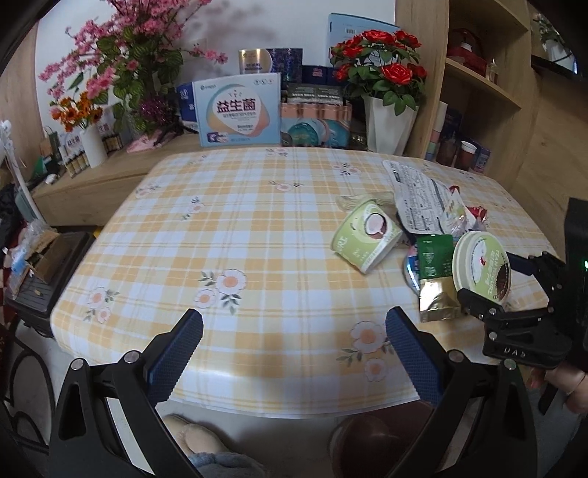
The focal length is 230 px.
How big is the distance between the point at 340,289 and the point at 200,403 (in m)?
0.212

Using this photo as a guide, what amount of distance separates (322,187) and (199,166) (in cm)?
30.9

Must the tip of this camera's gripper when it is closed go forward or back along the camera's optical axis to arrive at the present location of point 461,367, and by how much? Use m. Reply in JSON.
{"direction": "back", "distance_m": 0.073}

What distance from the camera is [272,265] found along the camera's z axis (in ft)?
0.950

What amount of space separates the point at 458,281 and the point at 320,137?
538 mm

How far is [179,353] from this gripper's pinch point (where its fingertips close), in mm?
71

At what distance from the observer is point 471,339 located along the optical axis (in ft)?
0.668

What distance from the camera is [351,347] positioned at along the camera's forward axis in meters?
0.214

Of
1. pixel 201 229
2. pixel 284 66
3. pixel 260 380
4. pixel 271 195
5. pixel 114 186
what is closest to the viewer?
pixel 260 380

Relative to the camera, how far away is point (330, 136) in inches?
22.80

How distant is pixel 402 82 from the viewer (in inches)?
15.53

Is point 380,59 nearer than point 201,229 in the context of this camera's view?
No

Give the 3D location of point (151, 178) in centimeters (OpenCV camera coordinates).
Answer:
(-35.1, -16.6, 47.0)

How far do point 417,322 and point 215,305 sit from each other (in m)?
0.241

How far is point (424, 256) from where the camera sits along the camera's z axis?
252mm

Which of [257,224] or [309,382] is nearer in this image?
[309,382]

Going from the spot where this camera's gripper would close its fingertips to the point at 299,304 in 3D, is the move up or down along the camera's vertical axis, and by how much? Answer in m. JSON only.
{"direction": "down", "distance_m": 0.033}

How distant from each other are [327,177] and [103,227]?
40.08 inches

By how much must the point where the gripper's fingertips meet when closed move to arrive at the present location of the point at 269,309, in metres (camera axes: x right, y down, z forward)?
(-0.025, 0.038, 0.115)

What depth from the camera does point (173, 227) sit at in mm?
339

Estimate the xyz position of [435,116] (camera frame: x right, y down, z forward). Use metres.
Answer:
(0.421, -0.377, 0.489)

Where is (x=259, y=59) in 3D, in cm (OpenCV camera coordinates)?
(-10.9, -60.7, 55.5)

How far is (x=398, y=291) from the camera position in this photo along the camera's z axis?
0.263m

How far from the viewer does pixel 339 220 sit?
35.9cm

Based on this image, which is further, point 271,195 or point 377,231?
point 271,195

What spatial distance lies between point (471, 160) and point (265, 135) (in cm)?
75.7

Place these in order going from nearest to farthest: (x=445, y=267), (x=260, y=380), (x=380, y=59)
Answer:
(x=260, y=380), (x=445, y=267), (x=380, y=59)
